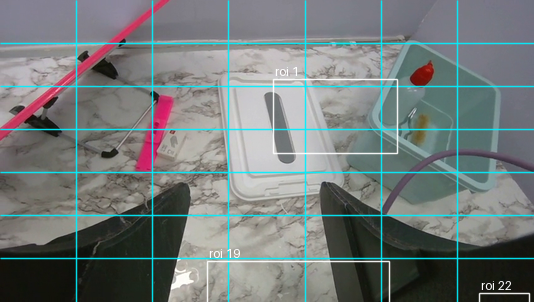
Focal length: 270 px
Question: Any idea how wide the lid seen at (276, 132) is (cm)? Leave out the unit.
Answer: 21.1

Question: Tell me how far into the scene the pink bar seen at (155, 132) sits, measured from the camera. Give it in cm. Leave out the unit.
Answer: 47.8

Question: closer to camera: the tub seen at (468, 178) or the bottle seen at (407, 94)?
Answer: tub

